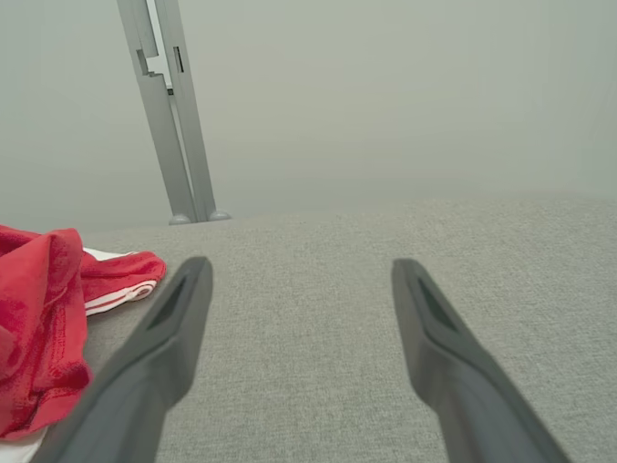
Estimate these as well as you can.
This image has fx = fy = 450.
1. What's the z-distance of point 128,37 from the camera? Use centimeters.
I'd say 60.9 centimeters.
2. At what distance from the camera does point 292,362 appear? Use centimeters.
Somewhere near 26.0 centimeters.
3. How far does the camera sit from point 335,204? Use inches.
Depth: 29.7 inches.
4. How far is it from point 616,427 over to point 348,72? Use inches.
Close to 21.7 inches.
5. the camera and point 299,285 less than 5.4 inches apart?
No.
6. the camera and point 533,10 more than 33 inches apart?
No.
